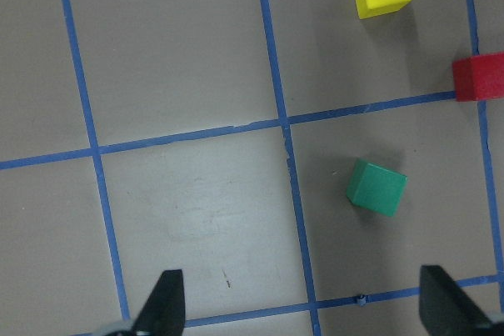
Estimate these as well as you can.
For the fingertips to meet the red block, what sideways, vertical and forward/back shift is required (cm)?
Should be 22.0 cm to the right, 9.3 cm up and 27.3 cm forward.

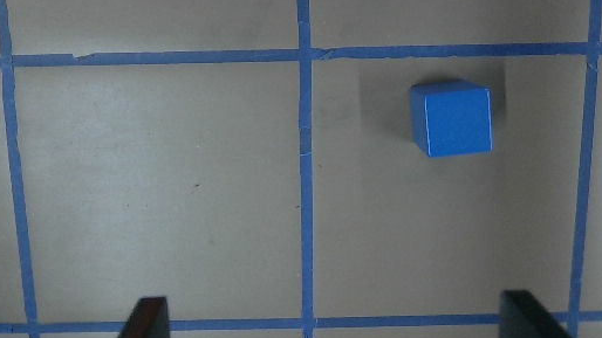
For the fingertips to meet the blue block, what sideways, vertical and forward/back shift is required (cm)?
Should be 10.5 cm to the right, 2.9 cm up and 24.7 cm forward.

